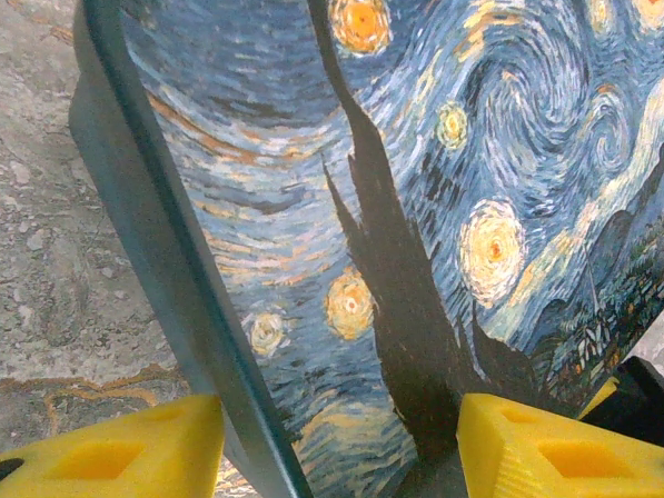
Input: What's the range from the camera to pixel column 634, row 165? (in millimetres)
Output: 134
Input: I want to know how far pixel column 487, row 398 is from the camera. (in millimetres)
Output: 85
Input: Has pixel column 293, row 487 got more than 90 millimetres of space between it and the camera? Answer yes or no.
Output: no
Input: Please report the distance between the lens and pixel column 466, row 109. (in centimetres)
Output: 8.9
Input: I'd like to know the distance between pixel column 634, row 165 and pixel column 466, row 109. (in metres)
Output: 0.080
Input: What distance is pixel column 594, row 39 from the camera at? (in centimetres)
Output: 11.2
